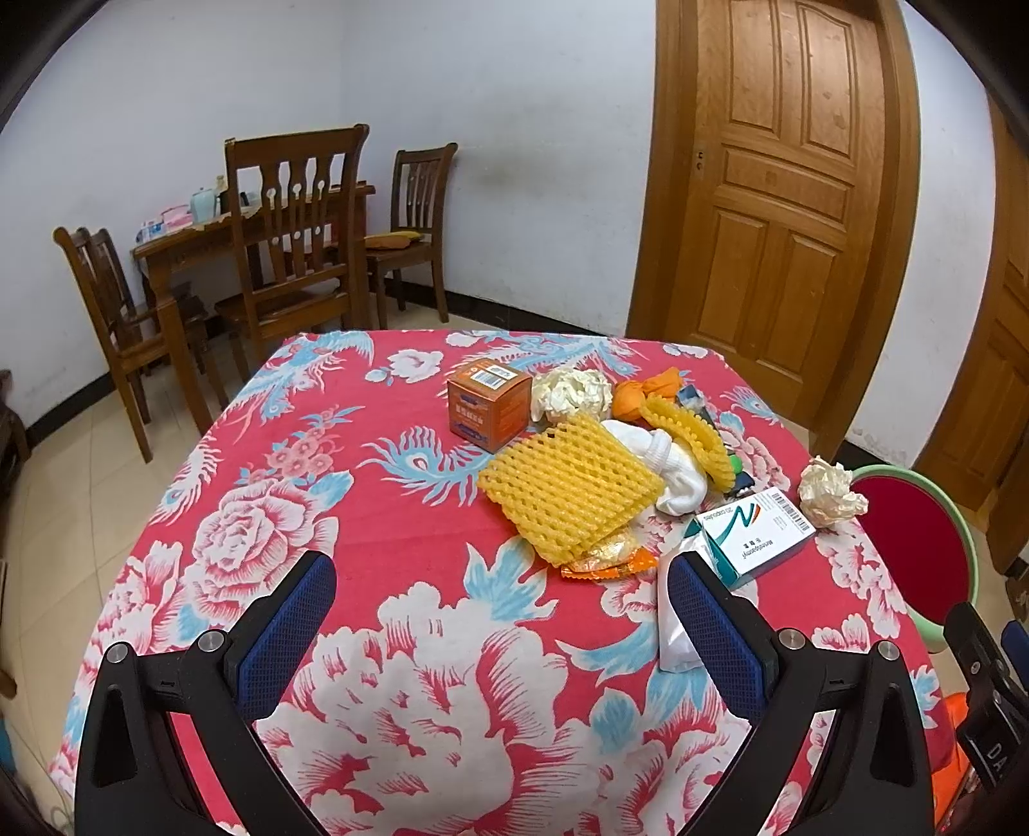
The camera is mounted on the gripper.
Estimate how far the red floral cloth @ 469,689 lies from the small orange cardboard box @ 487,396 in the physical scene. Straight line: 17.8 cm.
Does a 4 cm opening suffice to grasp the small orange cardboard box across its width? No.
